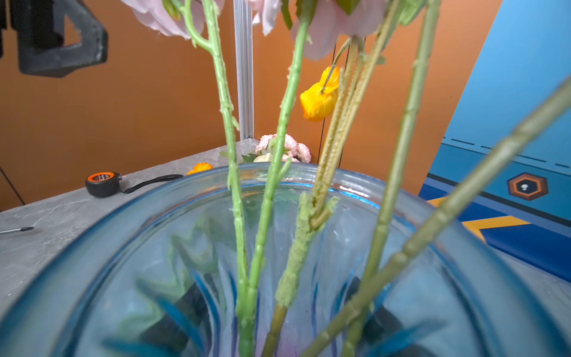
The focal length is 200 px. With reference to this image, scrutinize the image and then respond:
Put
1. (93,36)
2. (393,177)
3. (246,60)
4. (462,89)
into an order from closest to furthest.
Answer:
(393,177)
(93,36)
(462,89)
(246,60)

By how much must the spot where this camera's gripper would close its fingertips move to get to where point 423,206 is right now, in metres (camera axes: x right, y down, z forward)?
(0.077, -0.034, 0.011)

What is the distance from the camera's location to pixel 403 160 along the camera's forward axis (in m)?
0.063

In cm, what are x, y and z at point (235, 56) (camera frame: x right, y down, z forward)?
(-15.1, -37.8, 70.0)

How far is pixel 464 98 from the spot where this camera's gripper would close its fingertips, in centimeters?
46.9

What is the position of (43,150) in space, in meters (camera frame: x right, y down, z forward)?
(-0.531, -0.046, 0.451)

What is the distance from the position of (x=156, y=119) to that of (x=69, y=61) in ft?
1.795

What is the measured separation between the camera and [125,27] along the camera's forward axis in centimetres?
47.7

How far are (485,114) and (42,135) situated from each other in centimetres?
89.3

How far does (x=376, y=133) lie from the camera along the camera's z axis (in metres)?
0.491

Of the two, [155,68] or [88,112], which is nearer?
[88,112]

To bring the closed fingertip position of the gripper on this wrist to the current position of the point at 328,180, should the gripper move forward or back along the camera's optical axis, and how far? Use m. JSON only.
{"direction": "back", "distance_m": 0.035}

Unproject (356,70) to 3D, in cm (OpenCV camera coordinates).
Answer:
(2.5, -3.1, 6.4)

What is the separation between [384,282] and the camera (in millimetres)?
46

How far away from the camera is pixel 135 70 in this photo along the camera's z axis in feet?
1.697

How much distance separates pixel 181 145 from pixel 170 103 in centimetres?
12.6

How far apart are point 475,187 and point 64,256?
0.141 m

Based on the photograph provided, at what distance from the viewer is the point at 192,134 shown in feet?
2.236

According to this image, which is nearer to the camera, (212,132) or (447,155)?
(447,155)

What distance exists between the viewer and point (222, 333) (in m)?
0.063

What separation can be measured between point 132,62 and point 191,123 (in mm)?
207

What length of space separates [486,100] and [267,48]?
562mm

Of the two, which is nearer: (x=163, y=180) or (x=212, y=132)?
(x=163, y=180)

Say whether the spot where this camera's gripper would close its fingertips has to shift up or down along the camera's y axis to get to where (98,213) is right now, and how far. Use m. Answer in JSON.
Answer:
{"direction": "down", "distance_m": 0.026}

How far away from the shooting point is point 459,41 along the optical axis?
34.6cm

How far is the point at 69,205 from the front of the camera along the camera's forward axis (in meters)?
0.413

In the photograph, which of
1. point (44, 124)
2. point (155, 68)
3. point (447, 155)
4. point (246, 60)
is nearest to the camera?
point (447, 155)
